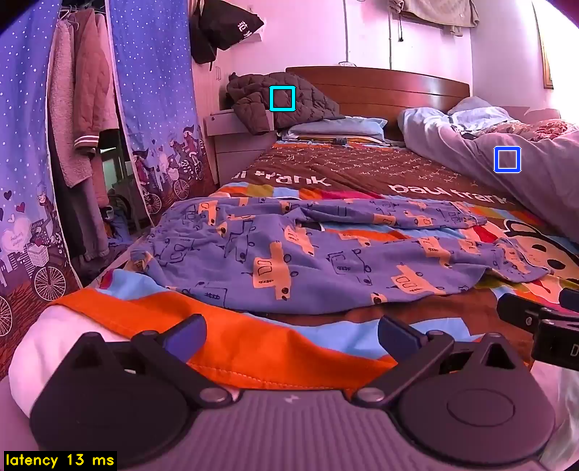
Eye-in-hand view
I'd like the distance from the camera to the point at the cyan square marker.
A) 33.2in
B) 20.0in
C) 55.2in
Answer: C
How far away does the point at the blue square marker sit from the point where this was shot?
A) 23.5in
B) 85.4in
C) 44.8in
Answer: A
